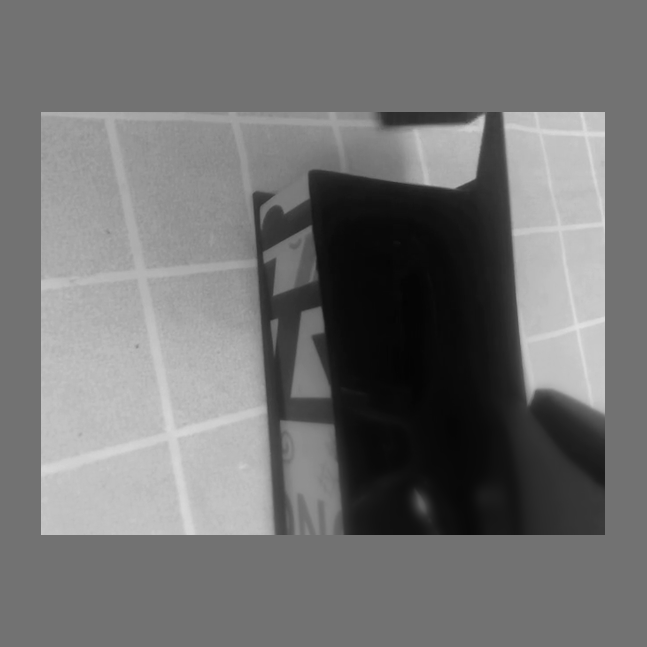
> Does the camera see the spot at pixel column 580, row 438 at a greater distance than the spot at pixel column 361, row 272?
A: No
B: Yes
A
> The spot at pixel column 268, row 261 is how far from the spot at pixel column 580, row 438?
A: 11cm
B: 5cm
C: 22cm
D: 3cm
A
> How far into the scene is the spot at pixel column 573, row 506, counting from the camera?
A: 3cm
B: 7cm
B
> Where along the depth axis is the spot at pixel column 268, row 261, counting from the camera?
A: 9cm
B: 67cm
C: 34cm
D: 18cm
D
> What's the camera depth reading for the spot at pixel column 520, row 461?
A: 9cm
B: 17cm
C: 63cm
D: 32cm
A
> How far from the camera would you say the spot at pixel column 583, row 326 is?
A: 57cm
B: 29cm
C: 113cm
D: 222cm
B
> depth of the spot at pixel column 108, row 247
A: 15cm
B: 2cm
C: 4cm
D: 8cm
A
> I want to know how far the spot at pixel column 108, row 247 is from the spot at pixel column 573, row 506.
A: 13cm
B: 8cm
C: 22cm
A
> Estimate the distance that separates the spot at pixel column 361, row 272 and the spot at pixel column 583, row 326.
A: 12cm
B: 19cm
B
